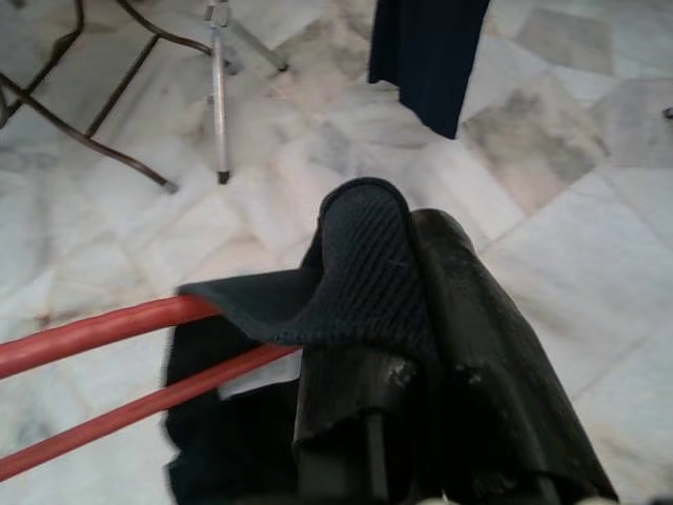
Looking at this photo, what's the depth of point (405, 374)? A rough figure will do. Reply in plain English. Answer: Relative to the camera, point (405, 374) sits at a depth of 7 centimeters.
What is the direct line distance between point (405, 374) and point (583, 73)? A rough figure will do. Reply in plain English. Answer: The segment joining point (405, 374) and point (583, 73) has a length of 135 centimeters.
How far does point (531, 163) lie from the point of view of this shot? A rough figure will do. Reply in plain English. Answer: From the look of it, point (531, 163) is 100 centimeters from the camera.
Say the depth of point (583, 73). A rough figure will do. Reply in plain English. Answer: The scene depth at point (583, 73) is 114 centimeters.
Not the pixel distance, the real one: how far is point (8, 283) from point (531, 163)? A rough figure will do. Reply in plain English. Answer: The estimated distance from point (531, 163) to point (8, 283) is 123 centimeters.
